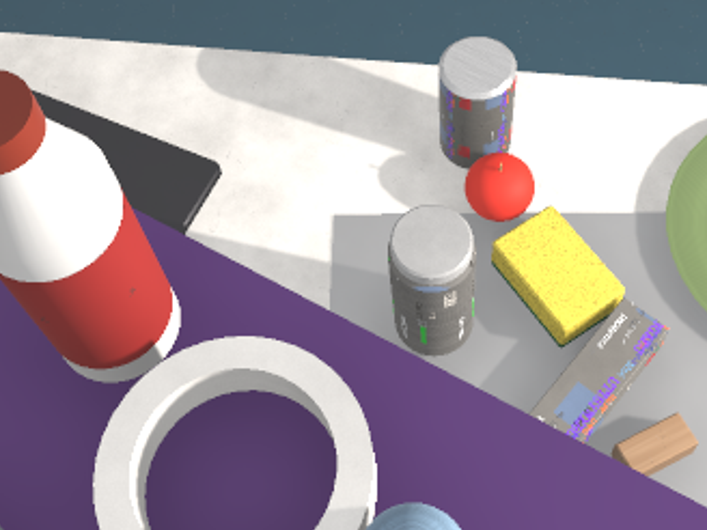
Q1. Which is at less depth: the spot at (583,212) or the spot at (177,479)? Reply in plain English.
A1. The spot at (177,479), I think.

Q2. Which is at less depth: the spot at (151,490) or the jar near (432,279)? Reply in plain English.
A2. The spot at (151,490), I think.

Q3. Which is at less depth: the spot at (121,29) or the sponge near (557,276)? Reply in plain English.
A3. The sponge near (557,276), I think.

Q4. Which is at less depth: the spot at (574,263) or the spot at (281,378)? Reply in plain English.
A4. The spot at (281,378), I think.

